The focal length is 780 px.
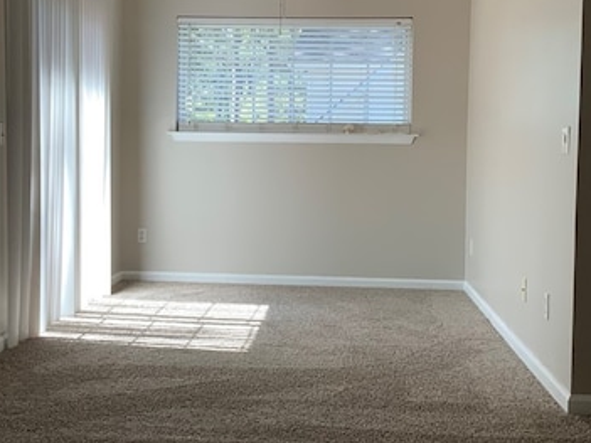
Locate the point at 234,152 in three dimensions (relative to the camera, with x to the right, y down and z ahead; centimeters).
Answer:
(-49, -56, 624)

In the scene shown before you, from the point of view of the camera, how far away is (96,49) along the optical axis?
17.7 feet

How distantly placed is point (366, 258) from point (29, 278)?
2.83 metres

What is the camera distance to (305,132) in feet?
20.4

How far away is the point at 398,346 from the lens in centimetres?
446

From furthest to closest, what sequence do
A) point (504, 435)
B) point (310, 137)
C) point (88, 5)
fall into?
point (310, 137)
point (88, 5)
point (504, 435)

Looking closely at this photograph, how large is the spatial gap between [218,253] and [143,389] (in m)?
2.83

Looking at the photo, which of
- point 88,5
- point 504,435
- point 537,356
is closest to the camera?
point 504,435

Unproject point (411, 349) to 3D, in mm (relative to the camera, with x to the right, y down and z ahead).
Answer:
(644, 708, 4386)

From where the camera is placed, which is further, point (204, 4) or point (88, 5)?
point (204, 4)

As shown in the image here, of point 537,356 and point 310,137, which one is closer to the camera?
point 537,356

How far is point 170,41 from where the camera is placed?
20.3ft

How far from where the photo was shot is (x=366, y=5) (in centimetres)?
611

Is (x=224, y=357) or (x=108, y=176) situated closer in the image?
(x=224, y=357)

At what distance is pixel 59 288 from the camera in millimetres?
4792

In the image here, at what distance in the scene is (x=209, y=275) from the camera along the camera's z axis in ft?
20.8

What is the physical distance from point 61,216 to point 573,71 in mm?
3047

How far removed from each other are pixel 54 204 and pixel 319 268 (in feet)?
7.90

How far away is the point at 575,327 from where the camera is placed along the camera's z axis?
3.31 meters

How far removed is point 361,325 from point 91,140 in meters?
2.21

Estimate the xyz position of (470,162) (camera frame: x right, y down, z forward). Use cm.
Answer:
(135, -46, 599)

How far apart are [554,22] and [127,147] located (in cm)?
373

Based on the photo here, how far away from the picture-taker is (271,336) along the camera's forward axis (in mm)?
4615
